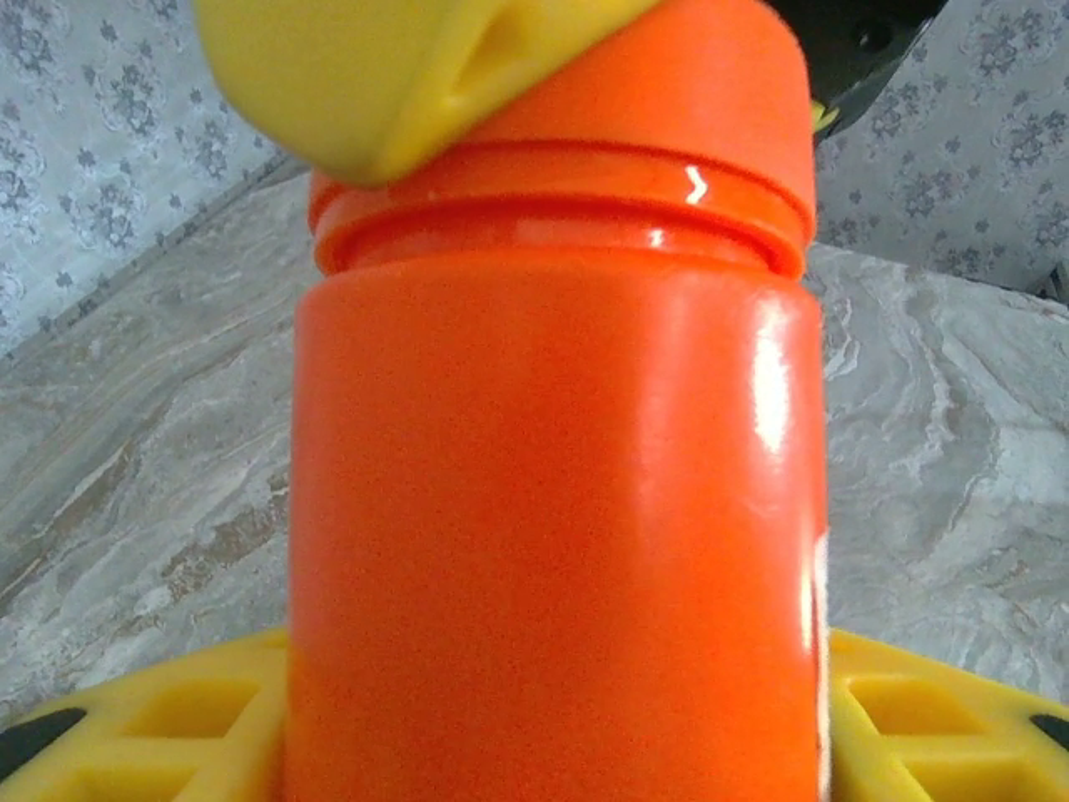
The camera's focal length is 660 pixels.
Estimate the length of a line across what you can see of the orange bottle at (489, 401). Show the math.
Real size: about 4.4 cm
Edge pixels: (296, 401), (820, 401)
Size in pixels = 820 - 296 = 524 px
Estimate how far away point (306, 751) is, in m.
0.053
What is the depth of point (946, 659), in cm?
33.5
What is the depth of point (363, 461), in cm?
4.8
